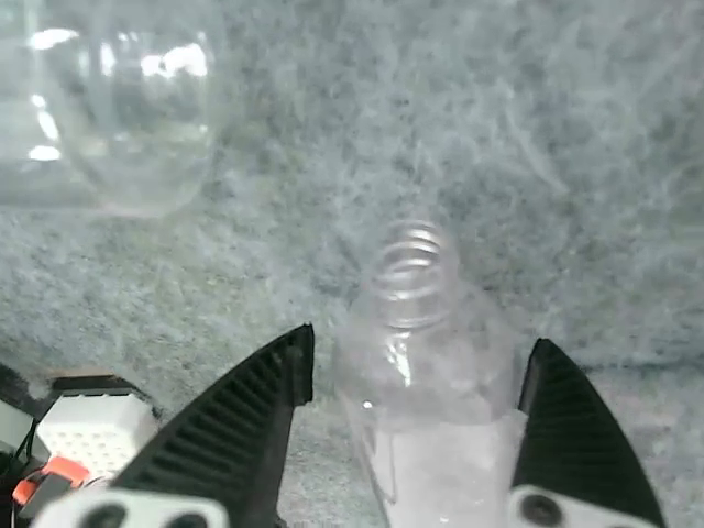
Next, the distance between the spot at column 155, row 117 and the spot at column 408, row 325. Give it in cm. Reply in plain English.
Measured point to point, the spot at column 155, row 117 and the spot at column 408, row 325 are 7.8 centimetres apart.
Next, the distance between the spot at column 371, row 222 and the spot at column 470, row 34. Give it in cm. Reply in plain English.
Measured point to point, the spot at column 371, row 222 and the spot at column 470, row 34 are 4.8 centimetres apart.
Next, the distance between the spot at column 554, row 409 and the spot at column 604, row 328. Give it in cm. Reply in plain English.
Measured point to point, the spot at column 554, row 409 and the spot at column 604, row 328 are 4.0 centimetres apart.
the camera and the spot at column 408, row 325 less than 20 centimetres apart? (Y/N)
Y
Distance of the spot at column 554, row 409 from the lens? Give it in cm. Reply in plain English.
In camera coordinates, the spot at column 554, row 409 has a depth of 9.9 centimetres.
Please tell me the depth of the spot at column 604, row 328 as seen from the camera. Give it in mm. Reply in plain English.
The spot at column 604, row 328 lies at roughly 128 millimetres from the camera.
